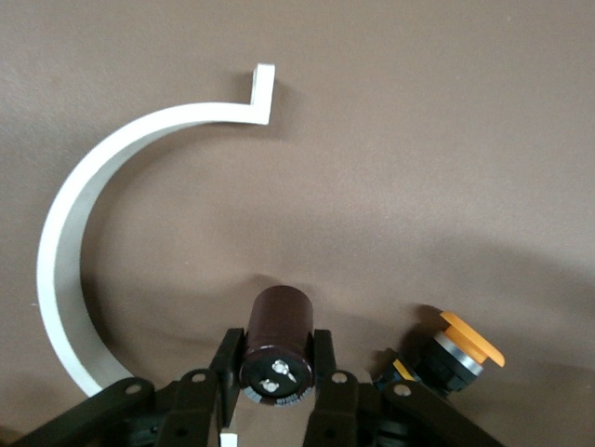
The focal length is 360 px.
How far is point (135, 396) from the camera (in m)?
0.106
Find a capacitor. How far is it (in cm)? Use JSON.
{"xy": [277, 368], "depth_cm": 13.3}
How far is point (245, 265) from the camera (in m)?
0.186
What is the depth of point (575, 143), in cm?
21.3
